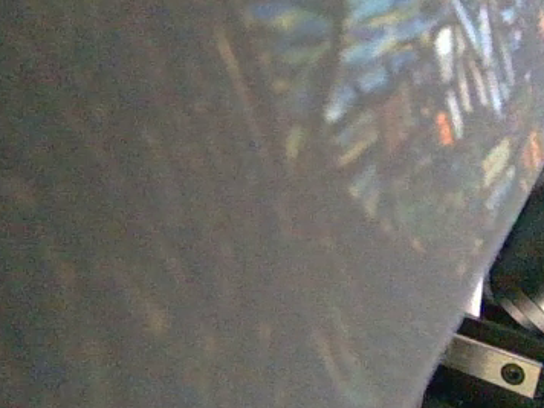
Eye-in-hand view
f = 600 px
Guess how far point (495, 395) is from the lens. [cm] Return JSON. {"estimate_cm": 17.8}
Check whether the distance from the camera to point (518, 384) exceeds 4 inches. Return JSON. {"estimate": true}
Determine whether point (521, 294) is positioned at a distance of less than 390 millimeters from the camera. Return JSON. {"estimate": true}
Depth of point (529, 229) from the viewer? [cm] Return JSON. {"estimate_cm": 23.3}
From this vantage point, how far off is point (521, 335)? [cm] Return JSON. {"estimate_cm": 18.0}
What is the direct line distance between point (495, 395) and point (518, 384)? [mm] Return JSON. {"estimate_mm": 7}
